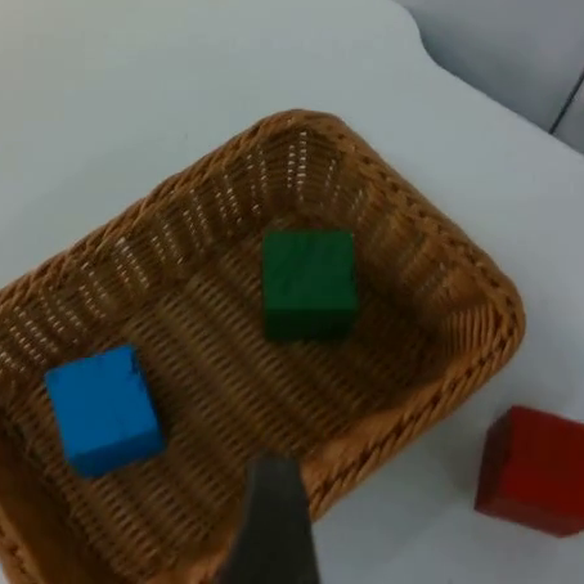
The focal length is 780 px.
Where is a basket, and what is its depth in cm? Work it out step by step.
Location: (421, 237)
Edges: (118, 217), (317, 516)
Size in pixels = sqrt((317 - 118)^2 + (516 - 217)^2) = 359 px
Actual size: about 19.5 cm
Distance from the camera = focal length * actual size / size in pixels = 780 * 19.5 / 359 = 42.4 cm
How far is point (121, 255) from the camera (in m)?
0.454
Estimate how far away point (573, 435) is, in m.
0.394
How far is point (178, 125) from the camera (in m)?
0.557
